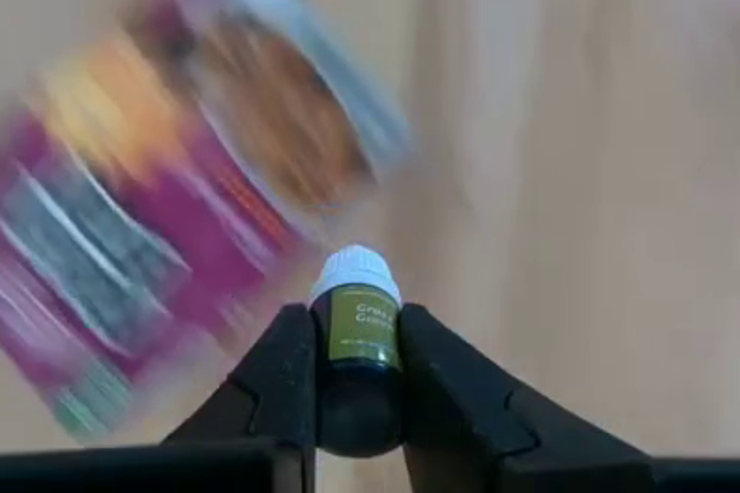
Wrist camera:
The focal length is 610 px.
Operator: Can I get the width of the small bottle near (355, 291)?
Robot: 1.1 cm or so.
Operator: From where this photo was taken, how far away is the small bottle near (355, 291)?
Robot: 10.4 cm.
